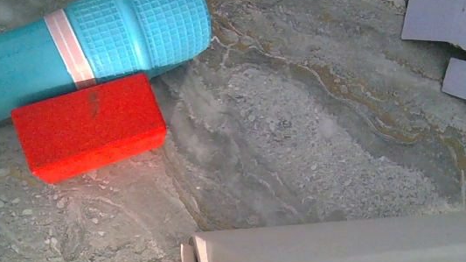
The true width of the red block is 0.036 m.
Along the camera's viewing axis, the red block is 0.146 m out.
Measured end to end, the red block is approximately 0.058 m.
